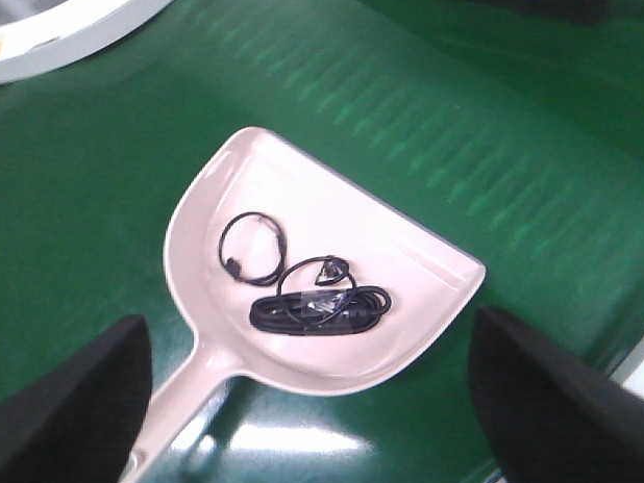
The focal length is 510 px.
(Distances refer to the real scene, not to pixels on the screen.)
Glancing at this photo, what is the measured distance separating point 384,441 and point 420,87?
0.949 ft

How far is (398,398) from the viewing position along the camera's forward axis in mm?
377

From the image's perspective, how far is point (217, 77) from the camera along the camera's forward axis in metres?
0.481

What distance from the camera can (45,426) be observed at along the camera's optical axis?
2.80 inches

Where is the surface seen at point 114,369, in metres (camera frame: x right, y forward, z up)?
(-0.037, 0.093, -0.023)

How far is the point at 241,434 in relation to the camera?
0.386 m

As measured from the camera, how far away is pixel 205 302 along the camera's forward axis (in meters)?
0.395

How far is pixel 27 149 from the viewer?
0.489 m

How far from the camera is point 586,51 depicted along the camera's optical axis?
0.432 metres

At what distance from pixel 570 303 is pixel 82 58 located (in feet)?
1.620

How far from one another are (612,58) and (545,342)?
42.2 centimetres

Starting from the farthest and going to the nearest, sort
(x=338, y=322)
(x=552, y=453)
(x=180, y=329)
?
1. (x=180, y=329)
2. (x=338, y=322)
3. (x=552, y=453)

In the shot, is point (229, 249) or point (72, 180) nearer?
point (229, 249)

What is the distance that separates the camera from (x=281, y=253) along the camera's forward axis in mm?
414

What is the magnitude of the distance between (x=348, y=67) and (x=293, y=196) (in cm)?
13.5

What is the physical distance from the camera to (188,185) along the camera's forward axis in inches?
17.81

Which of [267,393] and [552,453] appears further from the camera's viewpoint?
[267,393]

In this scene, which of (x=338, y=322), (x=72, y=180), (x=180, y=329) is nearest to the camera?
(x=338, y=322)

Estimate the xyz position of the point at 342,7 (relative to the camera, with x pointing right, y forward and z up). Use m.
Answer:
(0.019, 0.484, 0.224)

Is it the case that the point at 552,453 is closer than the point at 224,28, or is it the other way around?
the point at 552,453

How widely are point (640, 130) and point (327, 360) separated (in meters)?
0.302

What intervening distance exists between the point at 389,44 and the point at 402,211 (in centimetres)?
16.4

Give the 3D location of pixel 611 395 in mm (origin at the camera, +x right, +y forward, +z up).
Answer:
(43, 79, -23)
